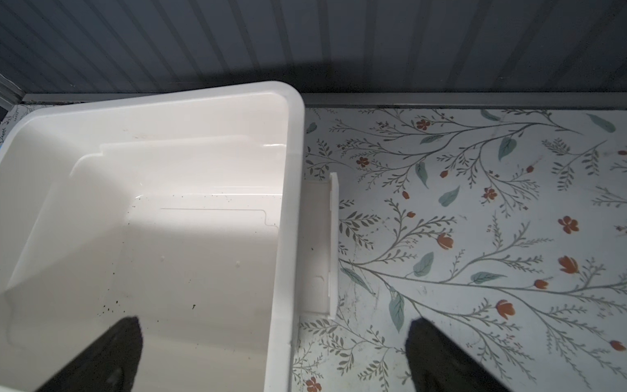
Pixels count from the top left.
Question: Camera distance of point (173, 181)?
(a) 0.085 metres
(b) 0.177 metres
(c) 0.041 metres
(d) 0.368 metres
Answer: (d) 0.368 metres

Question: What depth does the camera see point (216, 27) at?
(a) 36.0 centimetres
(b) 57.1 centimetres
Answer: (a) 36.0 centimetres

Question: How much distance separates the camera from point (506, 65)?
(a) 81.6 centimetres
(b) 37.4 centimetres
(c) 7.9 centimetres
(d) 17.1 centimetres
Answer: (b) 37.4 centimetres

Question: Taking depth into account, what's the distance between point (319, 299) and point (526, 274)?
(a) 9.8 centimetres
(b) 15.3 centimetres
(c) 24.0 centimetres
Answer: (c) 24.0 centimetres

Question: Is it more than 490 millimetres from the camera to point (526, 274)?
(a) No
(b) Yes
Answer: (a) No

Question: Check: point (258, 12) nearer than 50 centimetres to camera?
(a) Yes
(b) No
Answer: (a) Yes

